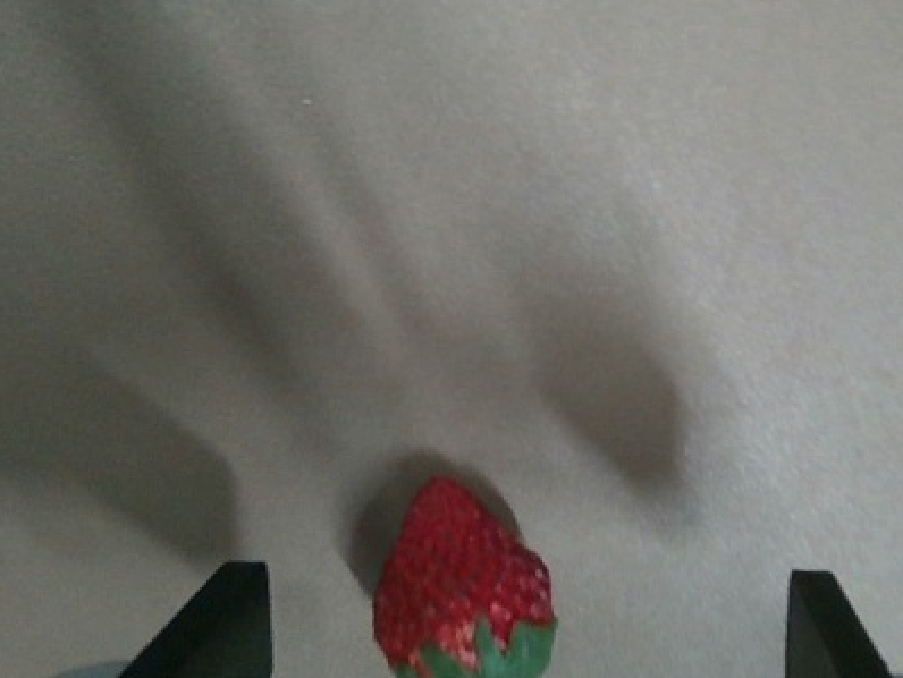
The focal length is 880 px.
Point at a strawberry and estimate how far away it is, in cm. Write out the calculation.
Position in the image: (466, 620)
Edge pixels: (395, 669), (518, 542)
Span in pixels = √((518 − 395)² + (669 − 542)²) = 177 px
Actual span ≈ 2.9 cm
Depth = focal length × actual span / span in pixels = 880 × 2.9 / 177 = 14.4 cm
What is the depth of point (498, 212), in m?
0.154
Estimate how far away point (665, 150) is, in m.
0.157
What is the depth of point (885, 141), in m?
0.164
